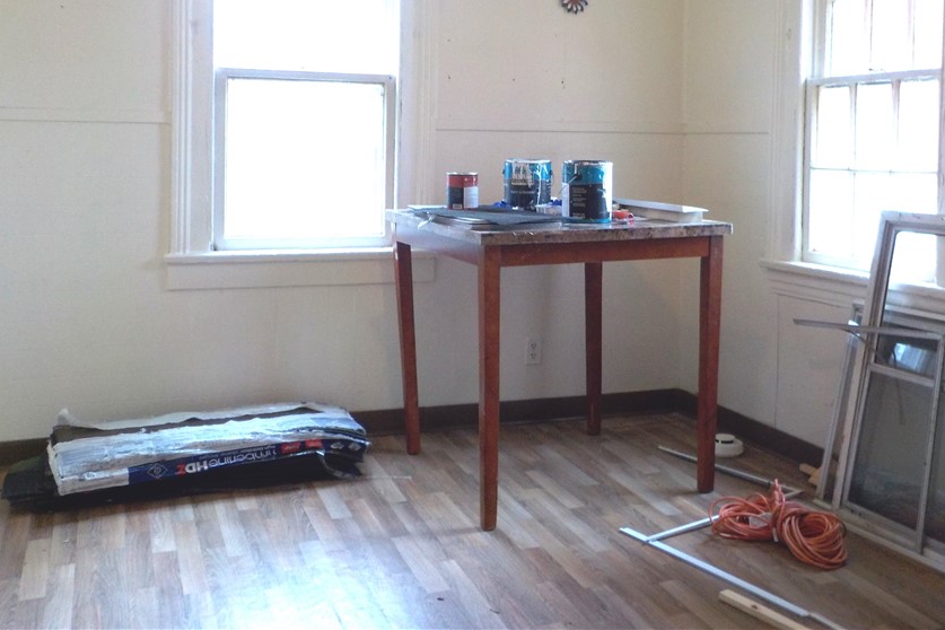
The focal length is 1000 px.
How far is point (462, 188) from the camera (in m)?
3.49
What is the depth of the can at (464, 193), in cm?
354.4
